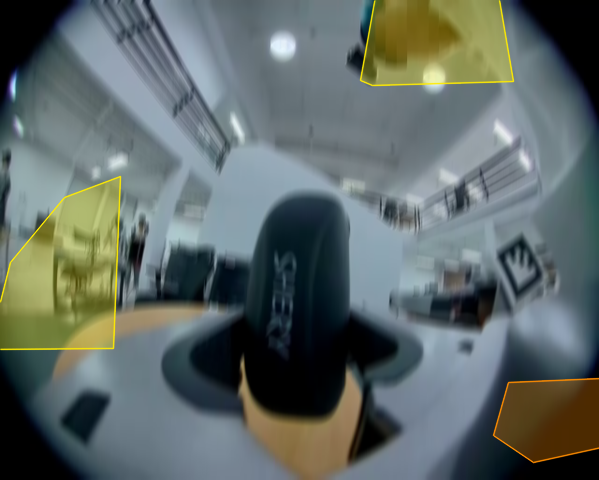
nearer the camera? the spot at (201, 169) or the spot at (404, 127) the spot at (201, 169)
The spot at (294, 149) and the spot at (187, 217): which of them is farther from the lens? the spot at (294, 149)
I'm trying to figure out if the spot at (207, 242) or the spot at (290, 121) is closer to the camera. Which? the spot at (207, 242)
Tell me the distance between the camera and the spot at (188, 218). approximately 14.7 feet
